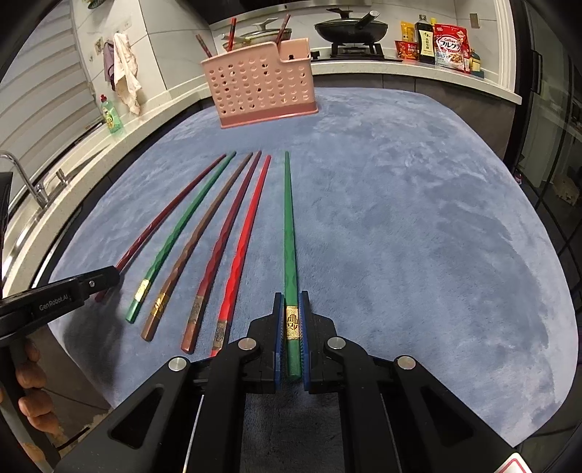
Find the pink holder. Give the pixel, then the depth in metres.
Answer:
(260, 87), 0.308 metres

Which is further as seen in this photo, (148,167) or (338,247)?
(148,167)

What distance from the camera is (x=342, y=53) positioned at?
2.257 ft

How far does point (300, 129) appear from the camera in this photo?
30.0cm

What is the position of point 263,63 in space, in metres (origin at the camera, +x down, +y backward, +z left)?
(-0.290, -0.273, 0.046)

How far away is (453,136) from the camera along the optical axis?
0.801 ft

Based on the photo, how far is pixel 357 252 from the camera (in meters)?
0.151

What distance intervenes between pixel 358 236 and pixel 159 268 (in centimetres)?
16.7

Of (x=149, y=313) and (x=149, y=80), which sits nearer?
(x=149, y=313)

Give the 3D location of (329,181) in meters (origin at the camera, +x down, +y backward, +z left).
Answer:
(-0.060, -0.207, -0.035)

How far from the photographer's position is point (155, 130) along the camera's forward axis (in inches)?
20.04

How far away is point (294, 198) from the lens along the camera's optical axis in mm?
198

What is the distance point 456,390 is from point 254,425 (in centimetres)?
11.3

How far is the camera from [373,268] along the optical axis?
5.56 inches

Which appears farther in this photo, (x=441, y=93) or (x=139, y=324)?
(x=441, y=93)

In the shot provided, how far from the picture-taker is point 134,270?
176 millimetres

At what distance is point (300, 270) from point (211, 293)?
64 millimetres

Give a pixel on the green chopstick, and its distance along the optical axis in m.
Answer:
[289,233], 0.168 m

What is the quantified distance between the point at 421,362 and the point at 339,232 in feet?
0.349
